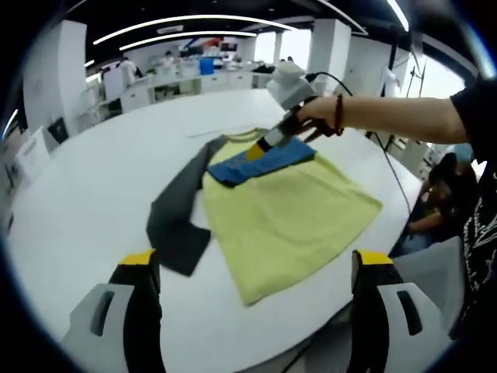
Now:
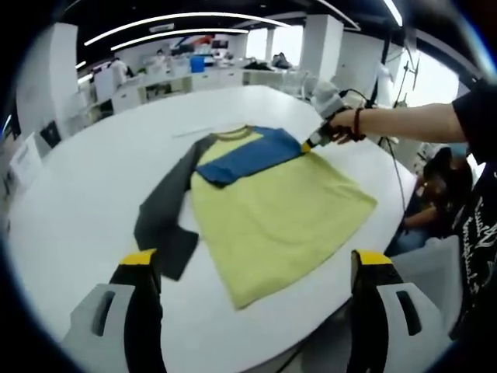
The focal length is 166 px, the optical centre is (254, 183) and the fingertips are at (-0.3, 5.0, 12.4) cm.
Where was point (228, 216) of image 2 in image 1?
[239, 215]
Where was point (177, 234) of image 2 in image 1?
[189, 231]
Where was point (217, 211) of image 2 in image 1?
[228, 210]
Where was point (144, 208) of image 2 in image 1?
[155, 205]
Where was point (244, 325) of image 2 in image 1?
[251, 322]
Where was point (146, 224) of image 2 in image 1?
[158, 221]
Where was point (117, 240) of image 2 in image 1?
[127, 236]
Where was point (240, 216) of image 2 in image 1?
[250, 215]
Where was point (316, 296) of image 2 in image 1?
[322, 294]
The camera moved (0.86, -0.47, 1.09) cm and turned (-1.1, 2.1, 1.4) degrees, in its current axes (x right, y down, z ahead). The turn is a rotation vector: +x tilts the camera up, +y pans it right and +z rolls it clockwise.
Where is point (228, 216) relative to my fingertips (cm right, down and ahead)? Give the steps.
In image 1: (239, 215)
Lens distortion: small
Corrected for the turn = (239, 215) rotated by (1.1, -2.1, -1.4) degrees = (234, 212)
Shift in x = 234 - 228 = 6 px, too small to triangulate
Depth ≈ 27.7 cm
Right of the camera = (x - centre x) · depth / focal length = (228 - 254) · 27.7 / 166 = -4.3 cm
Down from the camera = (y - centre y) · depth / focal length = (216 - 183) · 27.7 / 166 = 5.5 cm
From the fingertips = (right, down, depth) - fingertips = (-4.3, 5.5, 27.7) - (-0.3, 5.0, 12.4) = (-4.0, 0.5, 15.3) cm
Is that point where the fingertips would close? no
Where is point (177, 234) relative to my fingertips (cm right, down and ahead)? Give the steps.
In image 1: (189, 231)
Lens distortion: too large to triangulate
Depth ≈ 24.1 cm
Right of the camera ≈ -12.6 cm
Down from the camera ≈ 8.3 cm
From the fingertips = (right, down, depth) - fingertips = (-12.6, 8.3, 24.1) - (-0.3, 5.0, 12.4) = (-12.3, 3.3, 11.7) cm
Is that point where the fingertips would close? no
